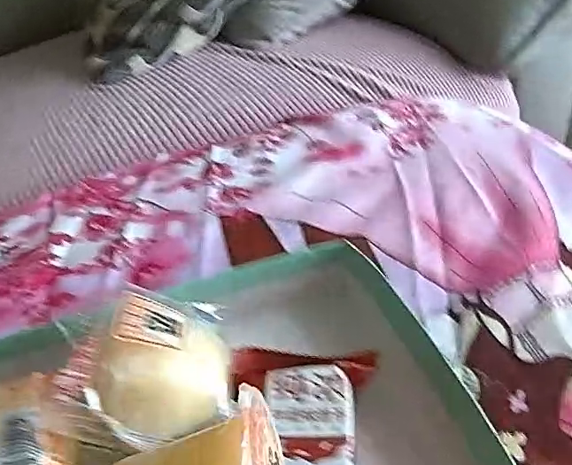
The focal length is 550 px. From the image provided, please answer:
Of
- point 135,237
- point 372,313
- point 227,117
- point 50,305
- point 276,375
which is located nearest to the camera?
point 276,375

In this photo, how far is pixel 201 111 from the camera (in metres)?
0.473

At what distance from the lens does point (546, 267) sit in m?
0.285

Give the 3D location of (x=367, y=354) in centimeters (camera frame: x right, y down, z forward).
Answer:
(3.5, 5.0, 22.4)

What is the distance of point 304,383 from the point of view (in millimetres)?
200

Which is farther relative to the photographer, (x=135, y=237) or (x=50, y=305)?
(x=135, y=237)

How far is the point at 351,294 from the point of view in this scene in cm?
26.3

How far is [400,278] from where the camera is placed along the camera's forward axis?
0.944 ft

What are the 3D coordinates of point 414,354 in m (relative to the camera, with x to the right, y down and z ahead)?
(0.056, 0.050, 0.224)

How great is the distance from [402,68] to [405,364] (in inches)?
16.61

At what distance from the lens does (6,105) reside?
0.536 meters

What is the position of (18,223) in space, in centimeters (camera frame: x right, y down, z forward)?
(-19.0, -1.2, 35.9)

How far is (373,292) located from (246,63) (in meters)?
0.362

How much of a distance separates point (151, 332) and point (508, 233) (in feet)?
0.736

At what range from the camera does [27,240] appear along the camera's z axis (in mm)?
341

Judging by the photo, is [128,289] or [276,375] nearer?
[276,375]

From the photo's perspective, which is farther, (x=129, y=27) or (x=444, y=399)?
(x=129, y=27)

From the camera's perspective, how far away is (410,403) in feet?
0.690

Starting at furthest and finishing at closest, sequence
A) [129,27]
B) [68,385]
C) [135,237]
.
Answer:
[129,27] > [135,237] > [68,385]

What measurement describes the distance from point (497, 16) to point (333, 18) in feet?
0.646

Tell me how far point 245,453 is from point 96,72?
1.720 ft

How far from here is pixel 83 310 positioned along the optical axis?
0.279m

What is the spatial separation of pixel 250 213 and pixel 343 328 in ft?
0.394
